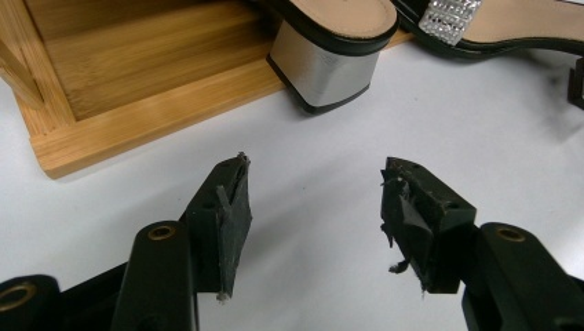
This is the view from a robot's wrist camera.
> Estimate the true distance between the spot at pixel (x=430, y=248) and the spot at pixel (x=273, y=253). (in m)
Around 0.09 metres, point to point.
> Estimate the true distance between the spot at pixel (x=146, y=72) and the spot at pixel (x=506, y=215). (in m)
Around 0.24 metres, point to point.
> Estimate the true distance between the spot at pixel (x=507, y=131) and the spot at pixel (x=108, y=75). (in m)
Around 0.27 metres, point to point.
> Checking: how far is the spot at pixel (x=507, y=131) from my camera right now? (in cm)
22 centimetres, roughly.
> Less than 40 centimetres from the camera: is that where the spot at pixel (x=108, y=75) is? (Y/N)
Y
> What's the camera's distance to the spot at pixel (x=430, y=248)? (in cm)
Close to 8 centimetres.
